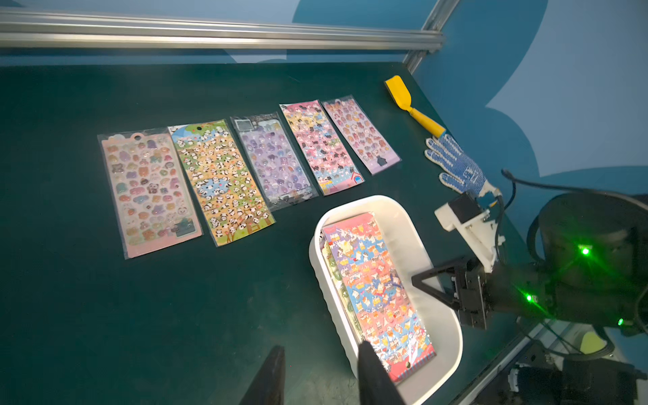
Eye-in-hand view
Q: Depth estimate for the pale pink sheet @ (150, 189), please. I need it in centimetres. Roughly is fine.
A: 34 cm
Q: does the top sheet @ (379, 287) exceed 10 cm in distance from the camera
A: Yes
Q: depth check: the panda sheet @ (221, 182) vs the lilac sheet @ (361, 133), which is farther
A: The lilac sheet
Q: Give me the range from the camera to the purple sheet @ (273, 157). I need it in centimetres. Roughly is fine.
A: 43 cm
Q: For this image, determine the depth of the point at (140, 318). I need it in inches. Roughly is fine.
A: 11 in
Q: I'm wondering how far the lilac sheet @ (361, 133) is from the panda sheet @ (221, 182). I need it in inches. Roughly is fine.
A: 13 in
